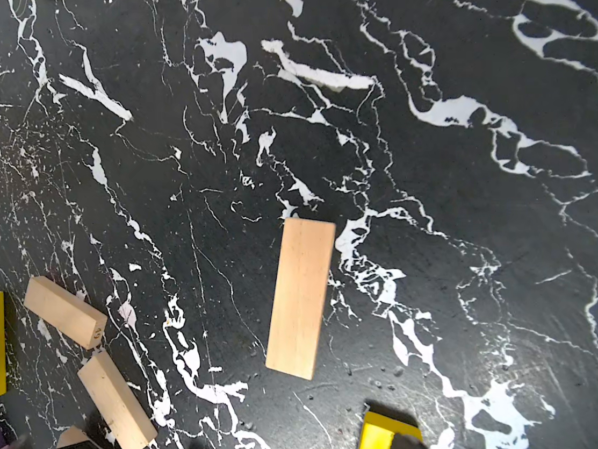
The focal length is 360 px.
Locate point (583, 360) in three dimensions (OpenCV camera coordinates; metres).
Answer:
(0.138, 0.065, 0.215)

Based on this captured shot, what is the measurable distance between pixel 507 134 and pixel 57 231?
1.039ft

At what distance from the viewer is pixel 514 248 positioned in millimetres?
220

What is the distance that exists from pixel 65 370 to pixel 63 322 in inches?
1.91

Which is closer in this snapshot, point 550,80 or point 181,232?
point 550,80

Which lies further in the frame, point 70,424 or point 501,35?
point 70,424

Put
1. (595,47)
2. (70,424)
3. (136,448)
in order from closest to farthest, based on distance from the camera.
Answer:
(595,47), (136,448), (70,424)

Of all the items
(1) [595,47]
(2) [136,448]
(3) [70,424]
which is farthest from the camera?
(3) [70,424]

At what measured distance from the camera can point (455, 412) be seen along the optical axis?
223mm

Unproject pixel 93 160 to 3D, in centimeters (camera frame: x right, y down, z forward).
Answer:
(-16.5, -4.9, 26.4)

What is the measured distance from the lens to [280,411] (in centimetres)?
24.0

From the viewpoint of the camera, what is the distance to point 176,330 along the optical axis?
252 mm

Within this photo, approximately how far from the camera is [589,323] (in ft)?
0.705

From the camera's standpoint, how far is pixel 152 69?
0.255 metres

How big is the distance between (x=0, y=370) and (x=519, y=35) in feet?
1.447

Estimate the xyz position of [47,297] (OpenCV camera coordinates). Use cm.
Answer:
(-20.6, 5.5, 25.6)

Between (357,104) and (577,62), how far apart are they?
101mm

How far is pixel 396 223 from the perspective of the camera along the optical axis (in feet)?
0.751

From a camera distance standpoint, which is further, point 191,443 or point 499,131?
point 191,443

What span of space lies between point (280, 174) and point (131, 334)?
162 millimetres

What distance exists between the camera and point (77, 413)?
268 millimetres

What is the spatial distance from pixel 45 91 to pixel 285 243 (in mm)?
238

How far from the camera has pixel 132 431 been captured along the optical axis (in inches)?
9.57
